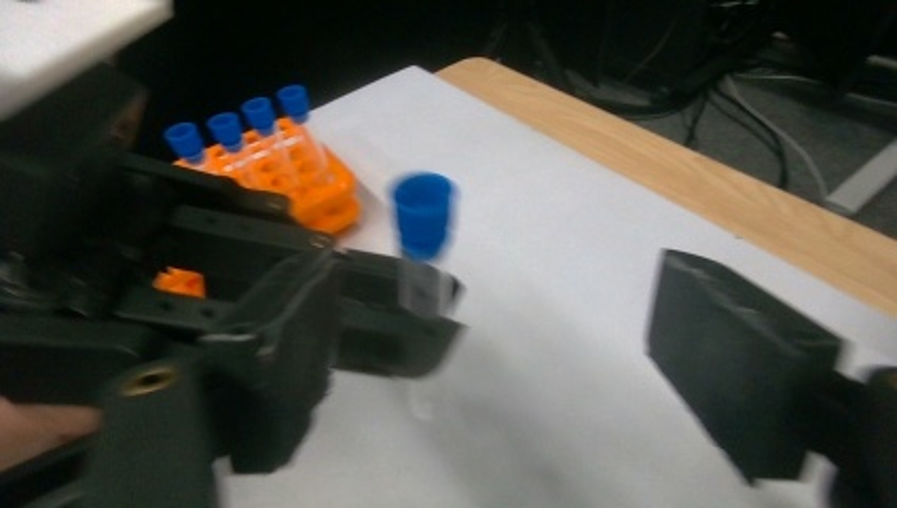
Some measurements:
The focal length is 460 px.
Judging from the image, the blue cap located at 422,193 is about 21 mm long.
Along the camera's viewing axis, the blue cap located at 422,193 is 114 mm out.
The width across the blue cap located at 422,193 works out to 13 mm.
